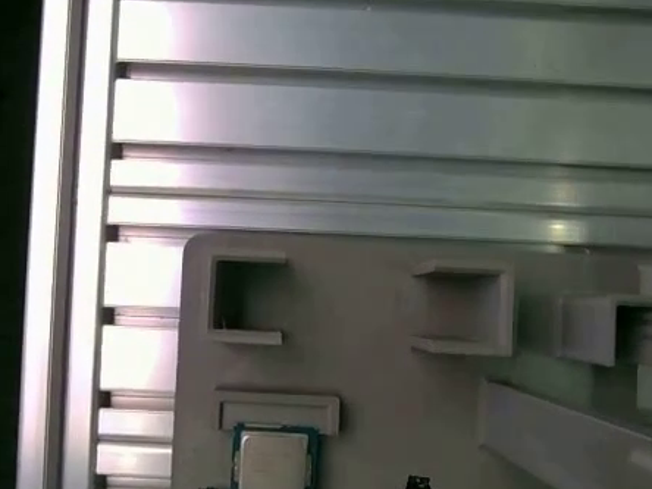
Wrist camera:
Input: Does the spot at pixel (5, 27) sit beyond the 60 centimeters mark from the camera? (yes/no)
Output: Yes.
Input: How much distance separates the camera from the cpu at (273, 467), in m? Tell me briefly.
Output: The distance between the lens and the cpu at (273, 467) is 0.251 meters.
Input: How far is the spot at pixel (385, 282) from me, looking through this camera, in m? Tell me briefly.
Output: Measured from the camera, the spot at pixel (385, 282) is 0.278 meters away.
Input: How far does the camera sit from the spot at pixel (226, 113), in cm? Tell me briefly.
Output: From the viewpoint of this photo, the spot at pixel (226, 113) is 28.5 centimeters away.
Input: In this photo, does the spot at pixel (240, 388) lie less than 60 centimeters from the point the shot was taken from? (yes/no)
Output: Yes.
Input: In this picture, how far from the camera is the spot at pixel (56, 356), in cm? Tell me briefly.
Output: The spot at pixel (56, 356) is at a depth of 26.8 centimeters.
